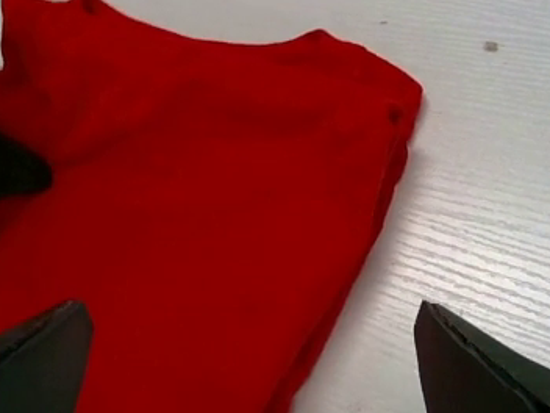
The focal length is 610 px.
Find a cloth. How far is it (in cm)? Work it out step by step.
Position in the image: (211, 210)
Opposite edges: (76, 412), (219, 42)
Apparent size = sqrt((219 - 76)^2 + (412 - 42)^2) = 397 px
Actual size: about 20.3 cm
Depth = focal length * actual size / apparent size = 610 * 20.3 / 397 = 31.2 cm
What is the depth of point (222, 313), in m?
0.288
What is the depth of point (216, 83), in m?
0.314
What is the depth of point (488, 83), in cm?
28.7
